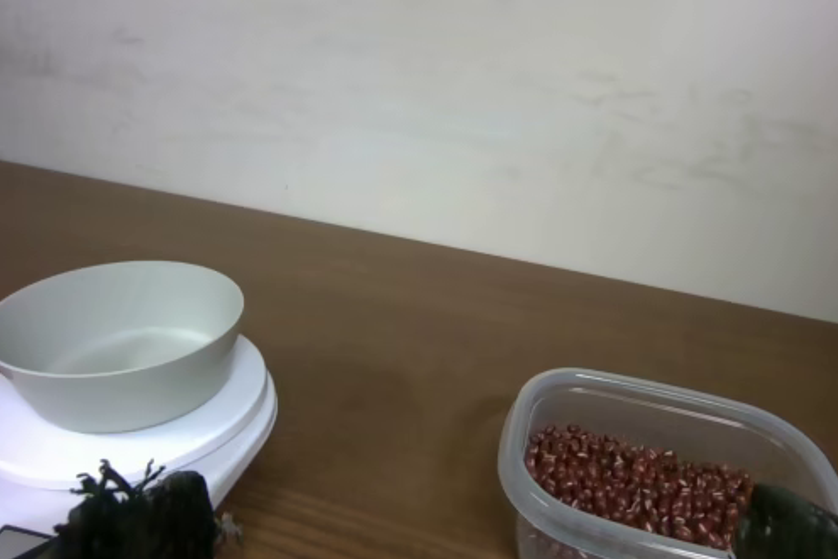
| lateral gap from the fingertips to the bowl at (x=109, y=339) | 0.231 meters to the left. |
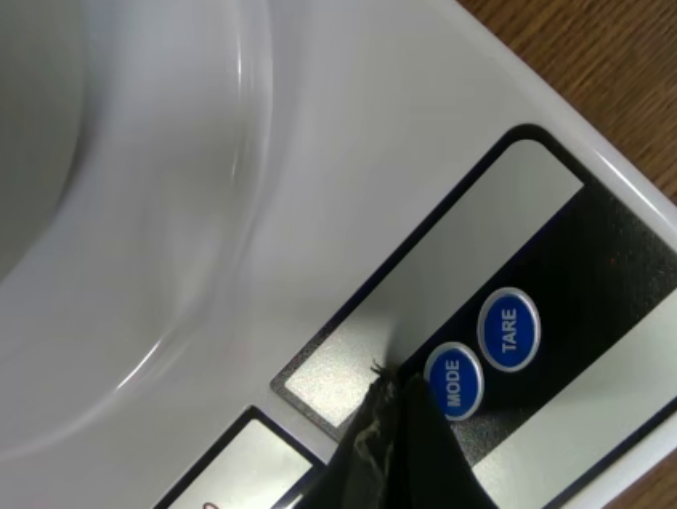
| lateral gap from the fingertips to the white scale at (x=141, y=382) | 0.051 meters to the left. |
